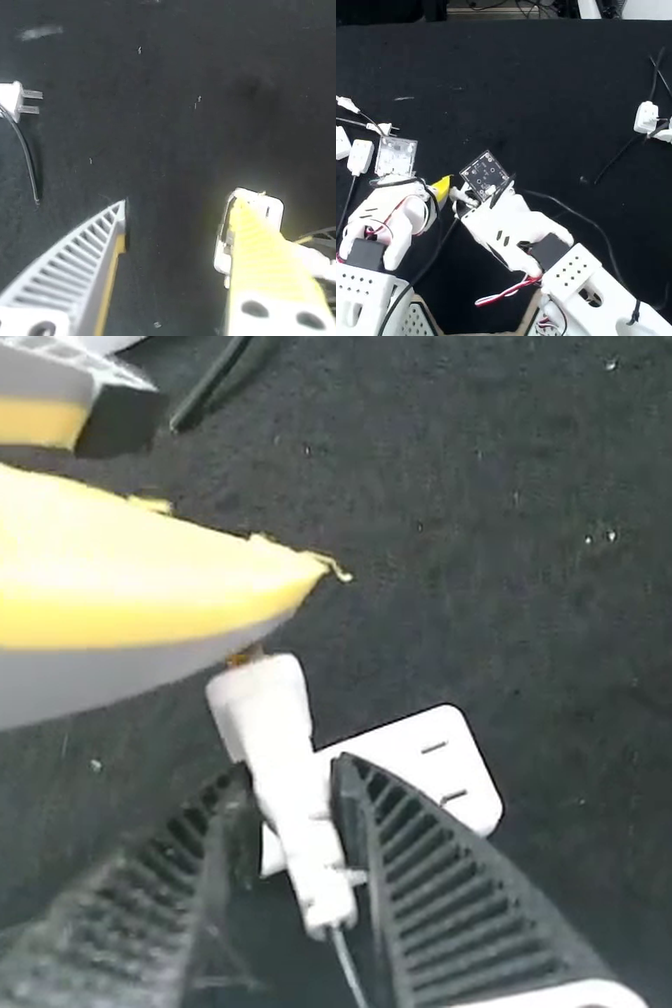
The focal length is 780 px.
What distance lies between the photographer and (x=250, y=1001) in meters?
0.18

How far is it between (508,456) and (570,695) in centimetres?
7.7

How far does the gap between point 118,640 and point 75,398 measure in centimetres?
6.1

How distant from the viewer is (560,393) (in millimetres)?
242

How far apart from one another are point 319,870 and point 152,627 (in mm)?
46

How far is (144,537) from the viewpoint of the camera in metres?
0.10

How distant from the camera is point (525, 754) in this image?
0.20m

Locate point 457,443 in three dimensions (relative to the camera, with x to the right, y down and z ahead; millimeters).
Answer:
(37, -68, 235)

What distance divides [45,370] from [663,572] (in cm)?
16.6

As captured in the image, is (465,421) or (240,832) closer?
(240,832)

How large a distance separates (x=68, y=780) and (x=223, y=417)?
11.7 centimetres

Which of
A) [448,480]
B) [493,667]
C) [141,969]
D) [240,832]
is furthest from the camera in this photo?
[448,480]

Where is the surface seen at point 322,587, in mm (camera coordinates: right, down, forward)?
(-4, -23, 217)

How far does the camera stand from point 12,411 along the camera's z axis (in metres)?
0.13

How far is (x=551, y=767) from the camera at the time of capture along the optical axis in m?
0.20

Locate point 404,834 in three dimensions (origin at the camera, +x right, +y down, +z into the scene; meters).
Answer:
(0.009, 0.022, 0.105)

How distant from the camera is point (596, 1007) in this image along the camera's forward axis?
0.253ft

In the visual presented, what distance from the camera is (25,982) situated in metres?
0.08

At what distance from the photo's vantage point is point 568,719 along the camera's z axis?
0.20m

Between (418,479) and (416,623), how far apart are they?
0.05 meters

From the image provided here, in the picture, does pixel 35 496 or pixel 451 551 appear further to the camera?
pixel 451 551

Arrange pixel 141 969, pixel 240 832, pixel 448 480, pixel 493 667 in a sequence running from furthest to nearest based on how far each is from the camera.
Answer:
pixel 448 480 > pixel 493 667 > pixel 240 832 > pixel 141 969

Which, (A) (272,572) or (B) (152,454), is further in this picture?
(B) (152,454)
